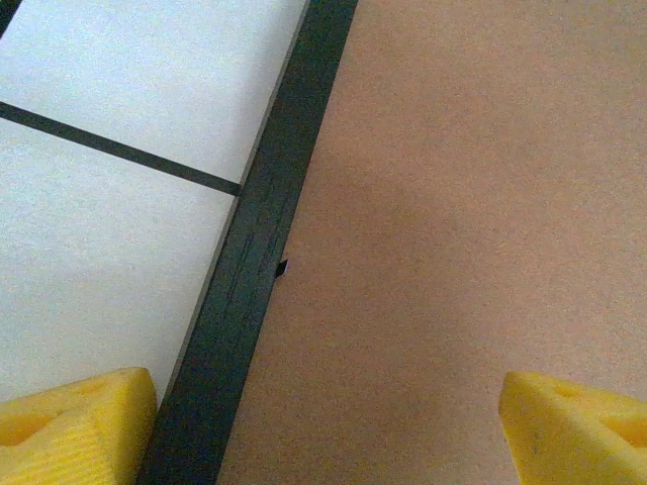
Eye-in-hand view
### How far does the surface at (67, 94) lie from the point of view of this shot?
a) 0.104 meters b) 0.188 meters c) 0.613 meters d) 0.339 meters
a

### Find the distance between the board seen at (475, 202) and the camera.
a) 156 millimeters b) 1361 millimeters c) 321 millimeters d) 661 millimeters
a

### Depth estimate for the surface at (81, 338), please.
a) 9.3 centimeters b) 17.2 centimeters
a

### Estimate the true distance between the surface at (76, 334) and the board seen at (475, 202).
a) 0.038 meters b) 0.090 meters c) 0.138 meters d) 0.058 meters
c

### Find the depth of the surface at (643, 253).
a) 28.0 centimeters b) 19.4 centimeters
b

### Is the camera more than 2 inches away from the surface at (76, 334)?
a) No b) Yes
b

